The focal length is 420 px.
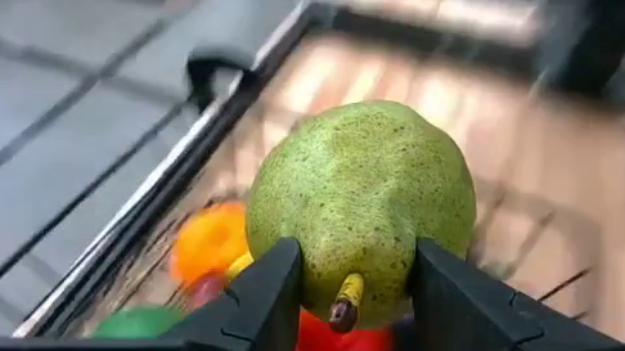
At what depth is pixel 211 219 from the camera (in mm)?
317

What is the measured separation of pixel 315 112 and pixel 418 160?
1.184ft

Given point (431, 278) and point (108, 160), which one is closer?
point (431, 278)

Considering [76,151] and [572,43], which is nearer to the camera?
[572,43]

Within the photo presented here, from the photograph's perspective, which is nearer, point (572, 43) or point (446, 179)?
point (446, 179)

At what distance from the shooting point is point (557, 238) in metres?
0.366

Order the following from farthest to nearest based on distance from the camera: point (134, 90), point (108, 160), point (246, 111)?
point (134, 90)
point (108, 160)
point (246, 111)

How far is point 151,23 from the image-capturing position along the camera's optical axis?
2.054 metres

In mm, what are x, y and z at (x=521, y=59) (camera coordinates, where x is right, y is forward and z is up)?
(257, 505, 142)

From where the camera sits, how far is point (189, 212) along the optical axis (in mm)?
387

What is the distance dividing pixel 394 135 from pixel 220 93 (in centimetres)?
39.0

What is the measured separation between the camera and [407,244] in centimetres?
9.8

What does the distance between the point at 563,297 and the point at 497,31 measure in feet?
1.177

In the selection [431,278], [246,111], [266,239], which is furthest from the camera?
[246,111]

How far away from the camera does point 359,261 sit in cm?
9.4

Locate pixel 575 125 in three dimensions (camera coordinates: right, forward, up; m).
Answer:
(0.293, 0.454, 0.056)

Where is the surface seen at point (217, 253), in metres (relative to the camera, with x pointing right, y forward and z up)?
(-0.068, 0.301, -0.057)

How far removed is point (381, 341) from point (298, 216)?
0.183 metres

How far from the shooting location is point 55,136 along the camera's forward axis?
155.0cm

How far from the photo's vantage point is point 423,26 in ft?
1.812

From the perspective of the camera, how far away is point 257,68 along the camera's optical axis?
1.631 feet

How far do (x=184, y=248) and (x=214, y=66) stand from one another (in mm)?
249
